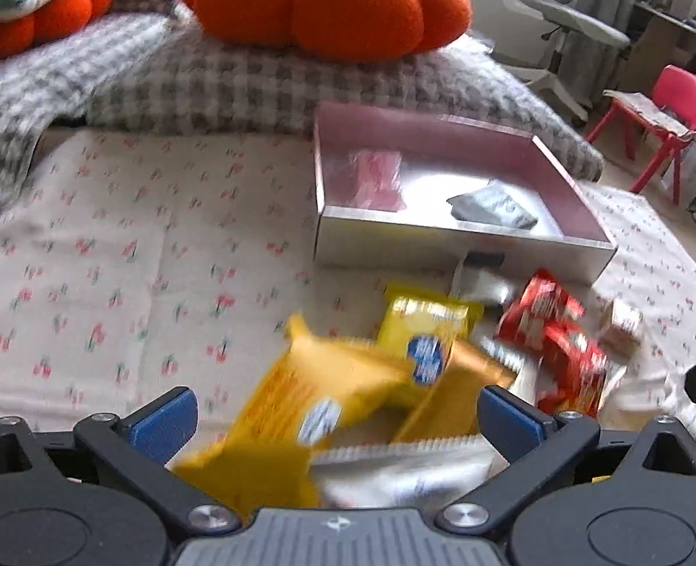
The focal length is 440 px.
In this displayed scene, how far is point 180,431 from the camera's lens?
0.12m

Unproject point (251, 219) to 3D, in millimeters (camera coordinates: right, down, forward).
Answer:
(-77, -51, 338)

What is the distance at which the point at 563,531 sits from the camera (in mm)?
52

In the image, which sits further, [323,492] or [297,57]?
[297,57]

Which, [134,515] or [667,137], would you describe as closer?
[134,515]

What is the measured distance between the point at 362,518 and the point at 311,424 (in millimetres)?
124

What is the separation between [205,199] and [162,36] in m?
0.46

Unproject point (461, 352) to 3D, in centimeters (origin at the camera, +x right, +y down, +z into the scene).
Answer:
(6.2, 3.8, 23.0)

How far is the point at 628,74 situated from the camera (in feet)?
5.76

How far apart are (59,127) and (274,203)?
271mm

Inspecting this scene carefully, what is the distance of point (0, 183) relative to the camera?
0.29m

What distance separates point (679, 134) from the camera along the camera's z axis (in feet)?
3.79

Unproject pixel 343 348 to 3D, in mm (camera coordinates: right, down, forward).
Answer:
(-2, 33, 220)

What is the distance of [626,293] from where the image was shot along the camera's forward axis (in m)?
0.35

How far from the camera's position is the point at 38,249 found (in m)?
0.28

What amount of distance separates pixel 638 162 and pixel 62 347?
6.720 feet

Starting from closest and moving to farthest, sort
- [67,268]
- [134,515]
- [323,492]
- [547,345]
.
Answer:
[134,515] < [323,492] < [547,345] < [67,268]

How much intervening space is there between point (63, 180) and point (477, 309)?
0.37 metres

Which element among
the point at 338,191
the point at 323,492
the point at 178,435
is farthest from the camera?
the point at 338,191

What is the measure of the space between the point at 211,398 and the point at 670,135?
1.64 meters

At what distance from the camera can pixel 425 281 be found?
315 mm

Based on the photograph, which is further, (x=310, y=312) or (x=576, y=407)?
(x=310, y=312)

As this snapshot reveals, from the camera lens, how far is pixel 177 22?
593mm
